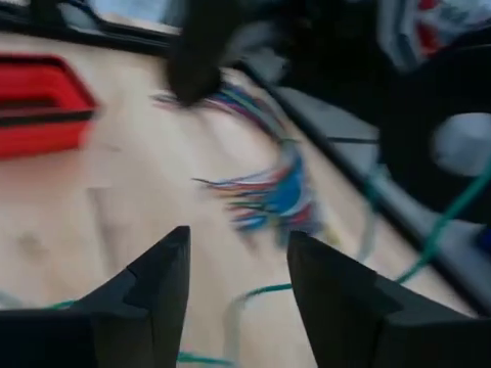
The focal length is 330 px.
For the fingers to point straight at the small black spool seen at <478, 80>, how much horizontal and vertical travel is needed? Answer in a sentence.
For a straight-on approach to the small black spool seen at <478, 80>, shift the end effector 79 millimeters to the right and 50 millimeters up.
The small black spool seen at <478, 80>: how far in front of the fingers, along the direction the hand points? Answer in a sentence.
Depth-wise, along the approach, the small black spool seen at <478, 80> lies in front of the fingers by 20 millimeters.
